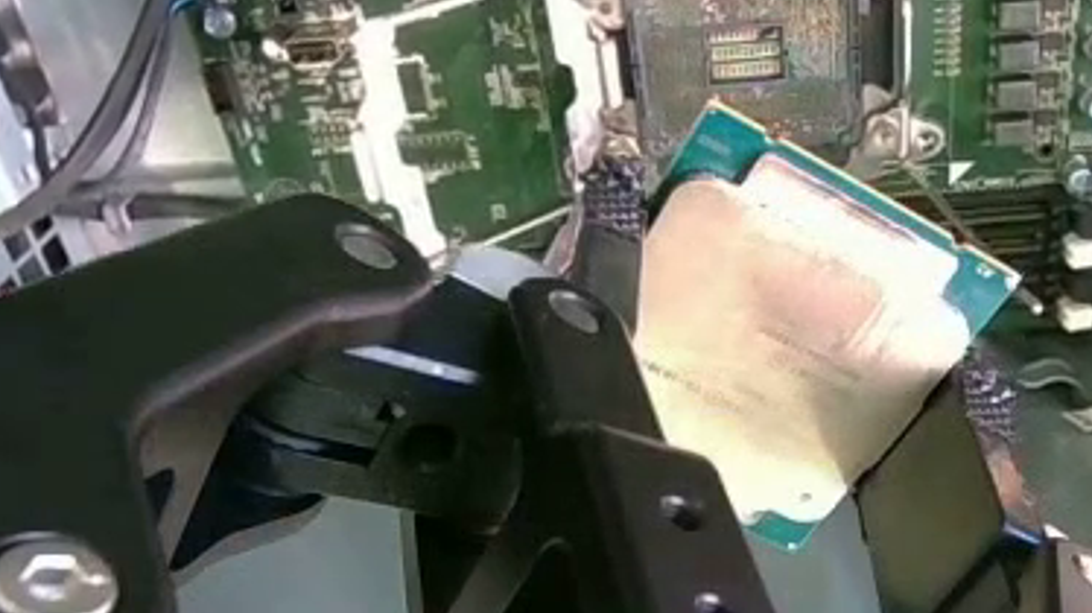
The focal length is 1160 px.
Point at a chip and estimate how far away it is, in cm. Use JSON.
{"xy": [748, 33], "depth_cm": 29.3}
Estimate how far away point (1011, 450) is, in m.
0.140
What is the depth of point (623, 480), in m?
0.086
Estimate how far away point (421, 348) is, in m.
0.103
